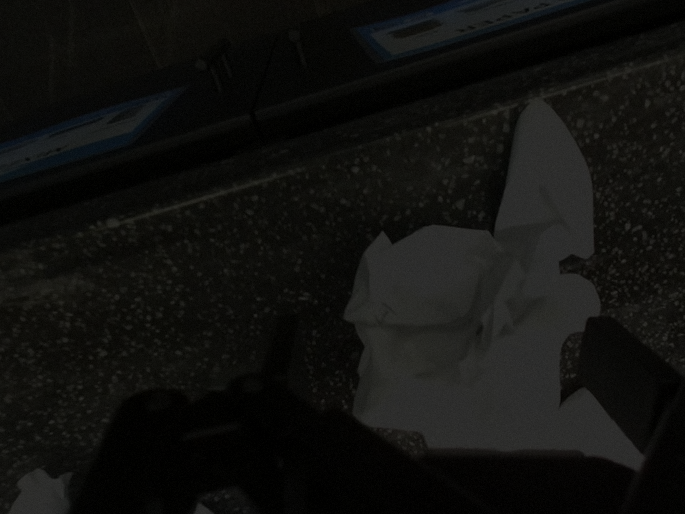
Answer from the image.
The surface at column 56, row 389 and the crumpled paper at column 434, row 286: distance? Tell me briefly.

It's about 17.0cm.

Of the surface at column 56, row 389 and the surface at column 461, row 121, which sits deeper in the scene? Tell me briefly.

My answer is the surface at column 56, row 389.

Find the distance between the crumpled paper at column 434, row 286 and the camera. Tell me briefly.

About 18.6cm.

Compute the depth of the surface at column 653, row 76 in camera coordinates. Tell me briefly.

I'd say 18.3cm.

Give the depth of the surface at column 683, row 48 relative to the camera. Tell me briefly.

18.1cm from the camera.

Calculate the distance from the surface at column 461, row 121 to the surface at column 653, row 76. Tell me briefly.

Somewhere around 6.8cm.

